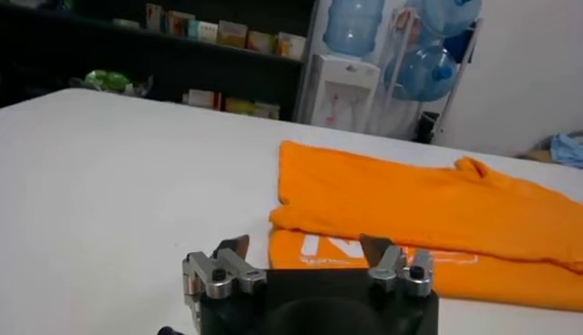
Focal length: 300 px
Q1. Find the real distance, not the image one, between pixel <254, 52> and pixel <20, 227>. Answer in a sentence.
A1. My estimate is 137.6 centimetres.

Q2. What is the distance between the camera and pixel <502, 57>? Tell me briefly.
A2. Looks like 182.8 centimetres.

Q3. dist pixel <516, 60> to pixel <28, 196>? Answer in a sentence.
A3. It comes to 236.5 centimetres.

